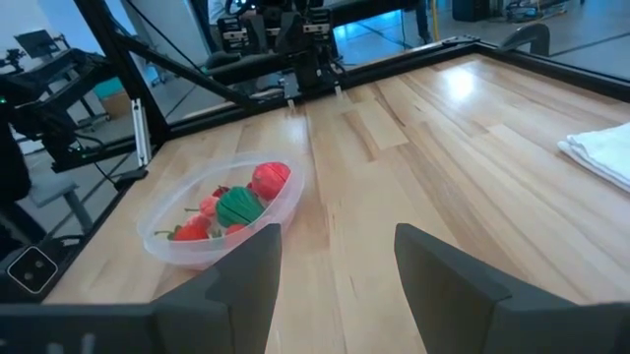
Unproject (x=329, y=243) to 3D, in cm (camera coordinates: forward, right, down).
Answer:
(31.4, 1.6, 6.3)

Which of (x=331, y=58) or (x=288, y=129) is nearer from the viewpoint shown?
(x=288, y=129)

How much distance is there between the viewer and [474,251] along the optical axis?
0.855ft

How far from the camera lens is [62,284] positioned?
372 mm

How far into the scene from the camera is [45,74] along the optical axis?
0.706m

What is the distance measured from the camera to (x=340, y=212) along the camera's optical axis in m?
0.350

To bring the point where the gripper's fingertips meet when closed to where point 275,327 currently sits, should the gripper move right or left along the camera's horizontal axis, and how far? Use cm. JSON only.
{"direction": "left", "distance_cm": 4.0}

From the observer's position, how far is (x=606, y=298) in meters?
0.204

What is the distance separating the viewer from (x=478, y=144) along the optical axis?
39.0 centimetres

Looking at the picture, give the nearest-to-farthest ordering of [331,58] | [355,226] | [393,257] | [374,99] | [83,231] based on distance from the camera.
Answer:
1. [393,257]
2. [355,226]
3. [83,231]
4. [374,99]
5. [331,58]

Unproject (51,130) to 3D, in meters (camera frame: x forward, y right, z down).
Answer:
(0.710, -0.587, -0.109)

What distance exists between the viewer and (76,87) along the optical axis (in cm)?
76.2

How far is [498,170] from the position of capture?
0.339 m

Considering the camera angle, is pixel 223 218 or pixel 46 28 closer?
pixel 223 218

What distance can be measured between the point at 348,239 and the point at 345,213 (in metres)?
0.041

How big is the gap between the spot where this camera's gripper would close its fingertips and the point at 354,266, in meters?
0.183

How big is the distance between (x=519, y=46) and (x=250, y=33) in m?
0.494

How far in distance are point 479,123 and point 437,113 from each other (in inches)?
2.78

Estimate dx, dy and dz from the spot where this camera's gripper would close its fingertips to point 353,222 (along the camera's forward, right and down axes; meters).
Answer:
(0.221, 0.032, 0.027)

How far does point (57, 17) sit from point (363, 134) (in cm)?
568.0

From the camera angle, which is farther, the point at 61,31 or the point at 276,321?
the point at 61,31

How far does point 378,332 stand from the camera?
22.5 cm

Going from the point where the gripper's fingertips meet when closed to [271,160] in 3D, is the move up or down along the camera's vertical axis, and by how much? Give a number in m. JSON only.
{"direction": "up", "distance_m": 0.041}

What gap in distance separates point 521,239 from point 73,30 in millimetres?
5896

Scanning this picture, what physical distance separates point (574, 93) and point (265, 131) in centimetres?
48.5

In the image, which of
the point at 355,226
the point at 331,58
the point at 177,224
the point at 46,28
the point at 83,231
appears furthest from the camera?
the point at 46,28

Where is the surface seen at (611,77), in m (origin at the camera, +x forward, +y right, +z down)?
(0.406, 0.383, -0.131)
